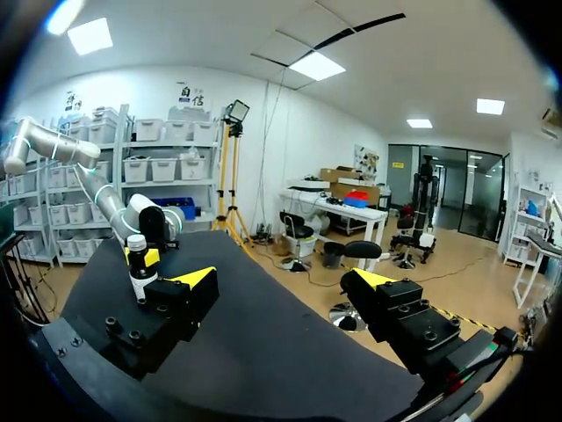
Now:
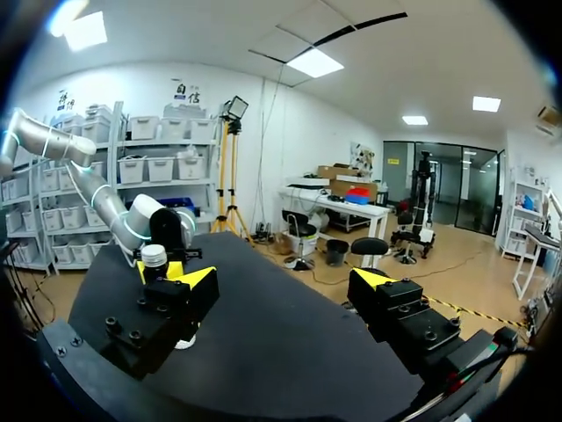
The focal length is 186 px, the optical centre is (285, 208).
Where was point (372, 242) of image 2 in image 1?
[365, 245]
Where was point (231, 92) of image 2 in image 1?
[234, 95]
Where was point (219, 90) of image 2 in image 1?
[223, 92]
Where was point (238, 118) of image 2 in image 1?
[239, 121]
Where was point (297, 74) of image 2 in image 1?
[300, 77]
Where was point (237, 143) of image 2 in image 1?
[239, 146]
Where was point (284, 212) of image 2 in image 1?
[281, 213]
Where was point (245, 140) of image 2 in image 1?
[247, 142]
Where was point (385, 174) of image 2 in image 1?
[390, 178]
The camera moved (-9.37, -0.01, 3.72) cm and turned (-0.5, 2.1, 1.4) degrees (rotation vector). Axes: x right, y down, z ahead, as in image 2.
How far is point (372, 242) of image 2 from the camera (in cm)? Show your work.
In image 1: (365, 245)
Lens distortion: too large to triangulate
Depth by eye ≈ 127.4 cm
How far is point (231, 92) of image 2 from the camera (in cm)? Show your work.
In image 1: (234, 95)
Lens distortion: too large to triangulate
Depth by eye ≈ 215.5 cm
